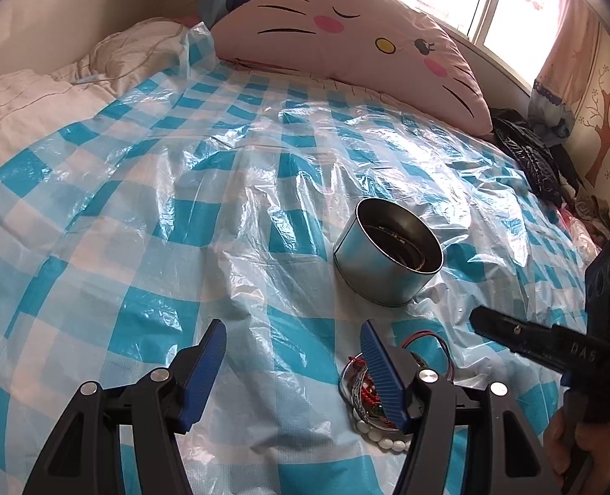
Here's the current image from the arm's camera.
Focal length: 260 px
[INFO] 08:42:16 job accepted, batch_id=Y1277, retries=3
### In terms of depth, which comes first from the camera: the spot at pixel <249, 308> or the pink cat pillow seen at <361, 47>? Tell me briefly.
Closer: the spot at pixel <249, 308>

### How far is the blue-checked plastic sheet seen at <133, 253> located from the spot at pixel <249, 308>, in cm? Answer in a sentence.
I get 10.9 cm.

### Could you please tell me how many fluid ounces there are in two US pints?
There are 32 US fluid ounces in two US pints.

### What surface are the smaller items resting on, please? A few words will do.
A blue and white checked plastic sheet

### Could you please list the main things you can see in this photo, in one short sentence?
I can see a pink cat-faced pillow, a round metal tin, some bracelets, a checked plastic sheet, a window with a curtain, and black gripper parts.

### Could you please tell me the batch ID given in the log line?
The batch ID is Y1277.

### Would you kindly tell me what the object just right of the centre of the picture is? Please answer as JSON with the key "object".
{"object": "round metal tin"}

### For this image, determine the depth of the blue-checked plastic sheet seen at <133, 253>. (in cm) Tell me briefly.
17.8 cm from the camera.

